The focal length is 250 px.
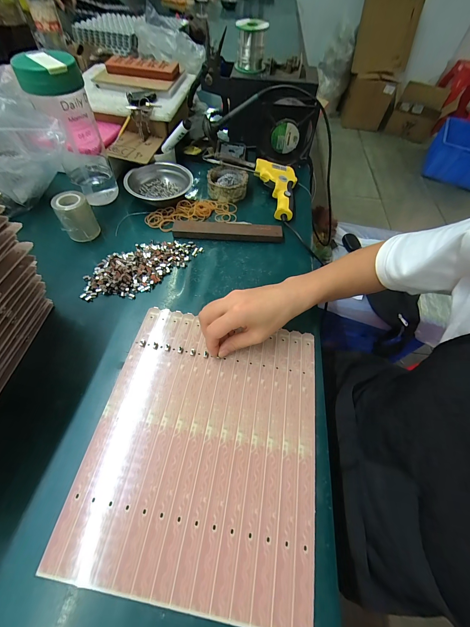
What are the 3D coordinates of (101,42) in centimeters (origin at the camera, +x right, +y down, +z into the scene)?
(-49.7, -100.4, 91.3)

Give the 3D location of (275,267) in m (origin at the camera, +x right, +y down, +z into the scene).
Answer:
(0.068, -0.079, 0.428)

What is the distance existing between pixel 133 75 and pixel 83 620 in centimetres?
90.3

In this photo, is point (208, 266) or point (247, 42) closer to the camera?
point (208, 266)

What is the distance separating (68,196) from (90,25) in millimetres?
1069

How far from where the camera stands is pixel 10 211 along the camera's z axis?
0.460m

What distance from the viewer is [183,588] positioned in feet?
0.725

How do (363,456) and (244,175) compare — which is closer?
(363,456)

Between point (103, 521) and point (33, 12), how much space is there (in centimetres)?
119.7

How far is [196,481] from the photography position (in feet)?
0.845

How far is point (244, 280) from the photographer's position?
41.2 cm

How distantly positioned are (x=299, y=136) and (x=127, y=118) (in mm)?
371

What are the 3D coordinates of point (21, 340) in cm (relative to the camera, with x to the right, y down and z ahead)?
(-27.4, 3.4, 31.8)

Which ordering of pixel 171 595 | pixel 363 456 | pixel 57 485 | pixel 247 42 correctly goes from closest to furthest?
pixel 171 595
pixel 57 485
pixel 363 456
pixel 247 42

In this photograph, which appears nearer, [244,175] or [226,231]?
[226,231]

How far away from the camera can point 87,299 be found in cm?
37.3

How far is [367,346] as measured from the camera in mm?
990

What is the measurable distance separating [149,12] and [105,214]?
695 millimetres

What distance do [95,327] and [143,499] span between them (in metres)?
0.221

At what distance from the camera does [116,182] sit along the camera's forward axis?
0.530 metres

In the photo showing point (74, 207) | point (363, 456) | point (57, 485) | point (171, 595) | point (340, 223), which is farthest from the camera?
point (340, 223)

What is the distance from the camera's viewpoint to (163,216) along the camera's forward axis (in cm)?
48.3

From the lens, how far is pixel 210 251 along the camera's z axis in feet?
1.465
